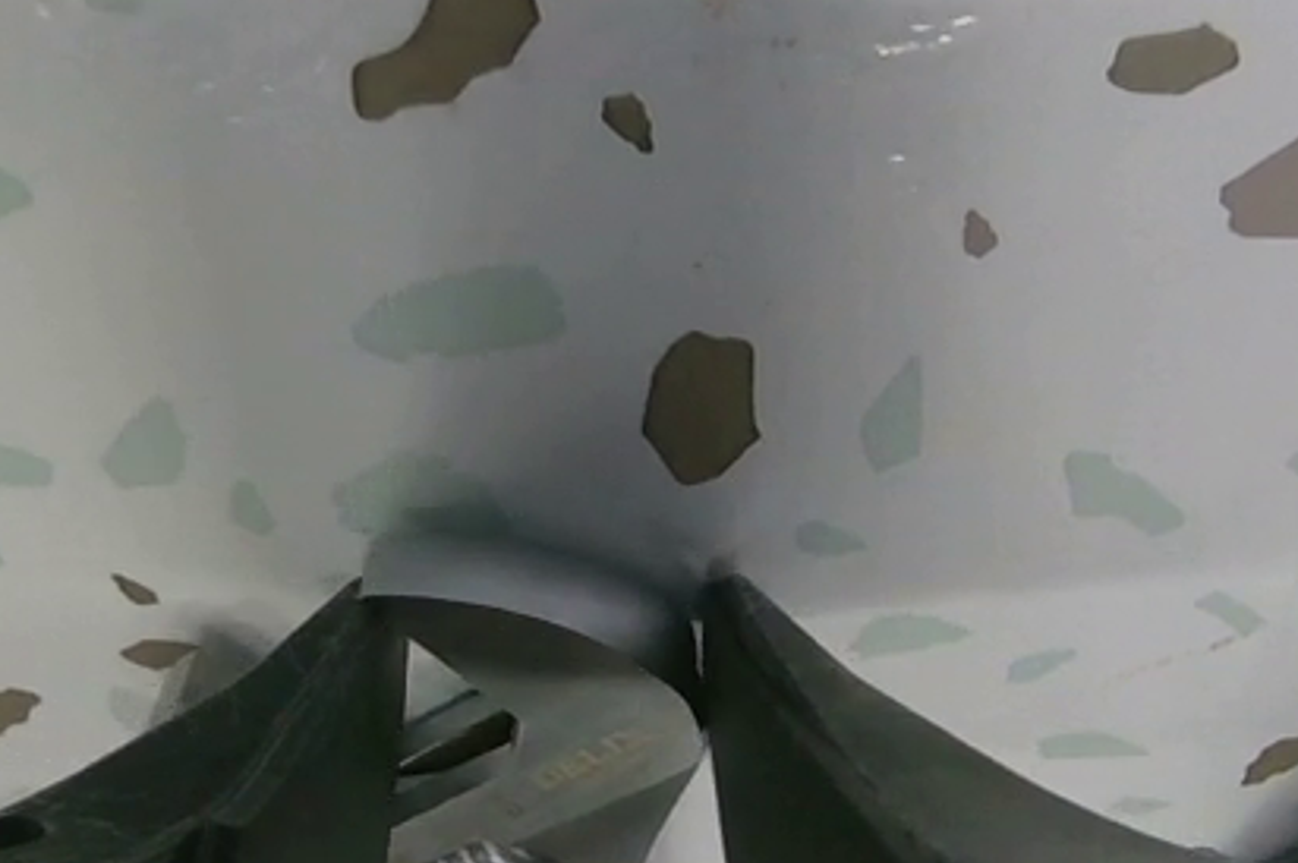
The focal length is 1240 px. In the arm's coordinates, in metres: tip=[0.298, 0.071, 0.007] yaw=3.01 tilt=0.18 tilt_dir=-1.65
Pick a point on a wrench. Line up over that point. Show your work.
Wrench: at (543, 779)
Where the gripper would land: (552, 600)
Error right in the image ≈ -0.001 m
Error up in the image ≈ -0.022 m
Image right, in the arm's axes = (cos(yaw), sin(yaw)) = (cos(3.01), sin(3.01)) = (-0.991, 0.131)
Image up, in the arm's axes = (-sin(yaw), cos(yaw)) = (-0.131, -0.991)
Move = error right * image right + error up * image up = -0.001 * (-0.991, 0.131) + (-0.022) * (-0.131, -0.991) = (0.004, 0.022) m
New position = tip + move = (0.298, 0.071) + (0.004, 0.022) = (0.302, 0.093) m
Length of the move = sqrt(0.004^2 + 0.022^2) = 0.022 m
Lined up before moving (within 0.02 m)? 0.022 >= 0.02, so no
